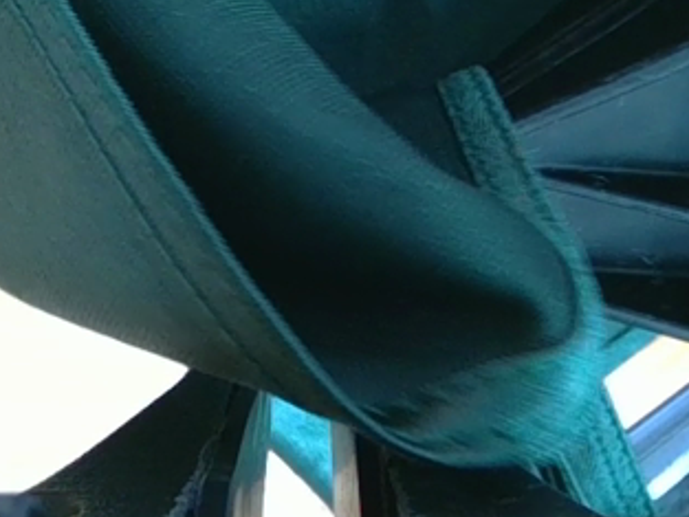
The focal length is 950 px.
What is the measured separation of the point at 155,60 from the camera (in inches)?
4.39

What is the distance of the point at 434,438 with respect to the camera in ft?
0.30

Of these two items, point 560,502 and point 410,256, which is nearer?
point 560,502

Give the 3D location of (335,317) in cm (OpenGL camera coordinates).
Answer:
(-0.1, -0.7, -11.6)

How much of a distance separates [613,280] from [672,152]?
0.082 ft

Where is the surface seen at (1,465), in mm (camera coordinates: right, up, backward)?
(-63, -38, -174)

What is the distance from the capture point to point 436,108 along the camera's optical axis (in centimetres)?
15.5

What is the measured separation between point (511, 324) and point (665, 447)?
0.25 m

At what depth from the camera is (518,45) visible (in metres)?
0.16

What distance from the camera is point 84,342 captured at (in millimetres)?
171

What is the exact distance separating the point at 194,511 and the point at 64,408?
0.361 feet

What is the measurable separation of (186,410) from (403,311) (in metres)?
0.03

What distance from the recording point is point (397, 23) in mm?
170

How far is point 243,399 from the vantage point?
0.347 feet

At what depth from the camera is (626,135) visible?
15.1 cm

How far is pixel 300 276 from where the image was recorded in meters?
0.12

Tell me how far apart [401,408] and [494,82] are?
7.4cm

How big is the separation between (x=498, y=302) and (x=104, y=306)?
4.8 centimetres

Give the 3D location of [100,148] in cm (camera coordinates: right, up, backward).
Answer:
(-2.6, 1.2, -10.0)
